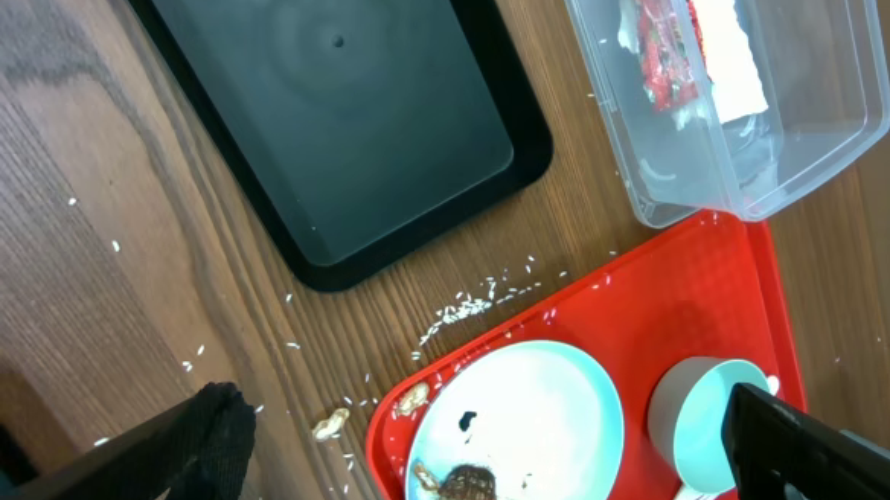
What forward advance puts the fingertips level with the red tray at (681, 301)? Tell me briefly. Estimated 307 millimetres.
lateral delta fingertips to the light blue plate at (543, 436)
Tell me briefly. Close to 44 millimetres to the right.
Where is the red tray at (681, 301) left-right relative to the gripper fingers, and how far? Tell me briefly. Maybe 177 millimetres to the right.
Relative move from jaws to the black tray at (368, 104)? Tell me briefly. Go 79 millimetres to the left, 6 millimetres up and 258 millimetres forward.
What's the distance from my viewpoint to the light blue plate at (543, 436)? Tell me briefly. Its depth is about 392 millimetres.
